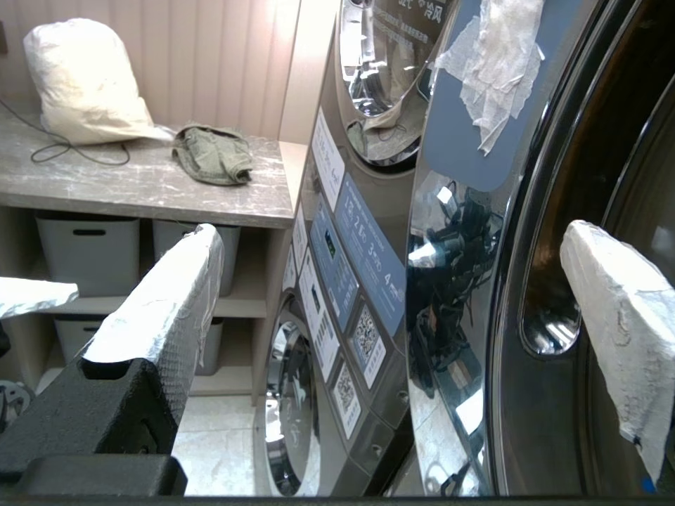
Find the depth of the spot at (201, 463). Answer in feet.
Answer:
About 5.1 ft.
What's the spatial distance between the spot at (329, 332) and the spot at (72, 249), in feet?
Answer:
About 3.0 ft.
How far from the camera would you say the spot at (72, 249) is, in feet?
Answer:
About 4.4 ft.
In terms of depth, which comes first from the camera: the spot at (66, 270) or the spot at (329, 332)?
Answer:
The spot at (329, 332).
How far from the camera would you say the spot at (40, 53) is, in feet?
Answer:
About 4.0 ft.
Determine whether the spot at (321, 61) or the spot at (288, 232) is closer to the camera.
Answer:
The spot at (288, 232).
